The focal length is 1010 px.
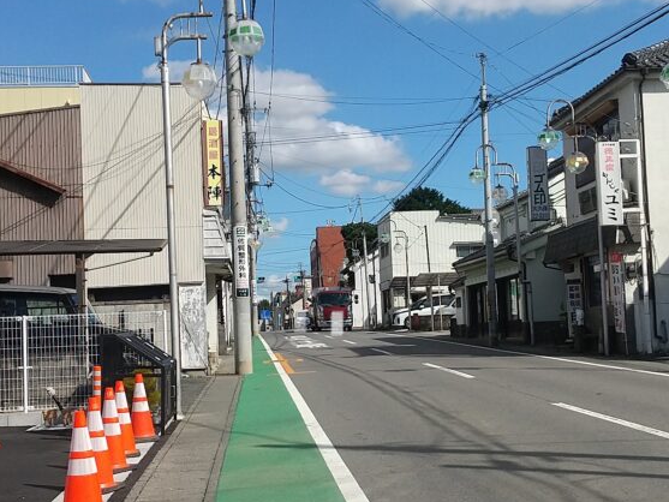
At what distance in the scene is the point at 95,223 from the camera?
29421 mm

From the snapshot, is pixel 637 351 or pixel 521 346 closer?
pixel 637 351

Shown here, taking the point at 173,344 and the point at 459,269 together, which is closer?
the point at 173,344

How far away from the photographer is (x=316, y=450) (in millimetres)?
11026

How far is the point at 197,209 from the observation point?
3002cm

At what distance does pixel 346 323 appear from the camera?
79.5m

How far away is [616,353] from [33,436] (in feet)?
61.5

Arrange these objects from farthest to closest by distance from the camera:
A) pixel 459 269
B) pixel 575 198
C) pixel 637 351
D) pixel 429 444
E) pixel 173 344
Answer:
pixel 459 269 > pixel 575 198 > pixel 637 351 > pixel 173 344 > pixel 429 444

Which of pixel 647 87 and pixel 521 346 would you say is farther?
pixel 521 346

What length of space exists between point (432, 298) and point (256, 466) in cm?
5640

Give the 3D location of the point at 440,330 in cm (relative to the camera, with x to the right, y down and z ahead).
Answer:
(641, 486, 6078)

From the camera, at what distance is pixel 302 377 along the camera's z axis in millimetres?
21986

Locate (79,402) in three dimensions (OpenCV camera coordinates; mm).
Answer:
(-3739, 2236, 14746)

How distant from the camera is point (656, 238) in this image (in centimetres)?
2753

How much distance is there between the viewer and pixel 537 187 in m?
34.9

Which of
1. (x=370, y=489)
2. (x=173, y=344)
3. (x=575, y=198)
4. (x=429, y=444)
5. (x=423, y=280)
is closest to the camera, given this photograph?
(x=370, y=489)

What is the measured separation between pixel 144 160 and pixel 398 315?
43.8m

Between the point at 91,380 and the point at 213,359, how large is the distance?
420 inches

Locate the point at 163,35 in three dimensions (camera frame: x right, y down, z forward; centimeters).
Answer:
(-284, -358, 1691)

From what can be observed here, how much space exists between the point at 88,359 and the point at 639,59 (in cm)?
1987

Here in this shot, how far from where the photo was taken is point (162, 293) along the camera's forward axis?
29458 millimetres

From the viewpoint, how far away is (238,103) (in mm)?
23498

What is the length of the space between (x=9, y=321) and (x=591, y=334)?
1954 cm
